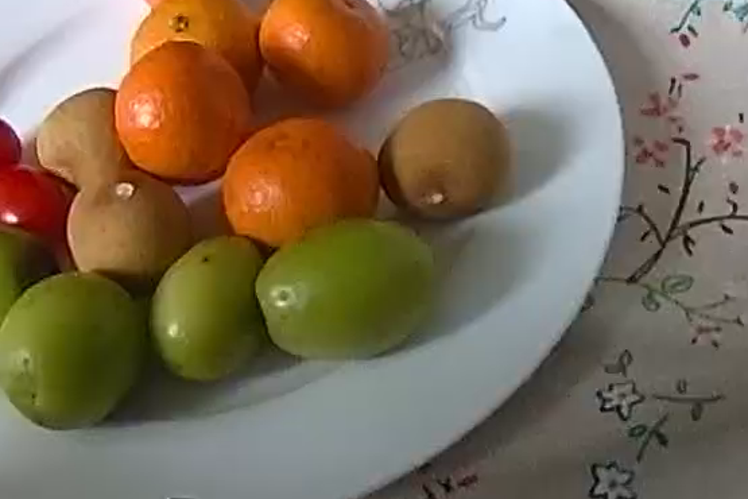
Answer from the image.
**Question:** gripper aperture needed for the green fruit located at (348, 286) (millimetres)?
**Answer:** around 35 millimetres

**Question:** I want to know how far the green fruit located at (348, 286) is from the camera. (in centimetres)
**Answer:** around 19.0 centimetres

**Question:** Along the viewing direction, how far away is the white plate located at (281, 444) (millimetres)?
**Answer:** around 191 millimetres

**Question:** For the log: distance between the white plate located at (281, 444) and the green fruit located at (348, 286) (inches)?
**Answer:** around 1.3 inches

